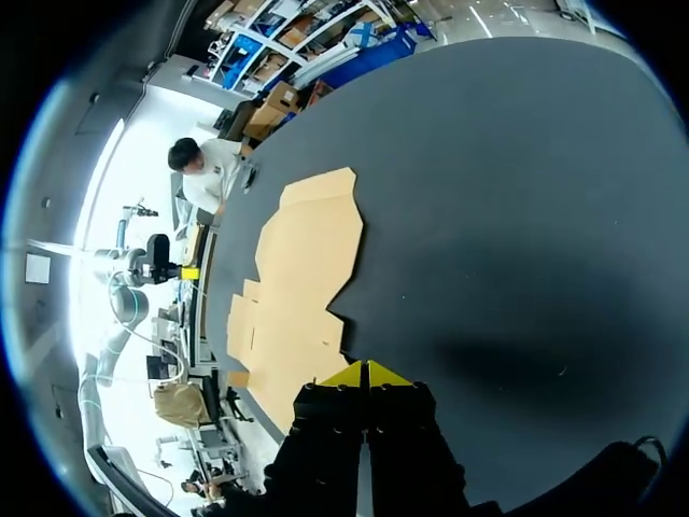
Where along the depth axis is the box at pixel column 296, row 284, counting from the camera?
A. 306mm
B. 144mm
A
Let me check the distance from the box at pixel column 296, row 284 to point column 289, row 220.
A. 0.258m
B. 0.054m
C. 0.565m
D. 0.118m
D
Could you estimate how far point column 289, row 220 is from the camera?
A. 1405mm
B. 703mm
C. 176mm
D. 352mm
D
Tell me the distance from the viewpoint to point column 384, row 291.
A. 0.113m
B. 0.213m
B
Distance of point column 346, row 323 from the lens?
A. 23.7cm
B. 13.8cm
A
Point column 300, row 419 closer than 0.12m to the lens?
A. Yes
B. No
A
